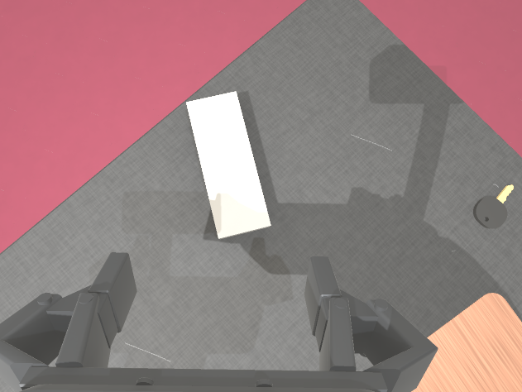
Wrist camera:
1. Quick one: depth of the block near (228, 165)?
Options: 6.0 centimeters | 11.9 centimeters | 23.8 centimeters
23.8 centimeters
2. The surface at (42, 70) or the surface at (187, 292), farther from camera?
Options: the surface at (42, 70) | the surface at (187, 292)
the surface at (42, 70)
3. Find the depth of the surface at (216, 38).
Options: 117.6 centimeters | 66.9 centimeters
117.6 centimeters
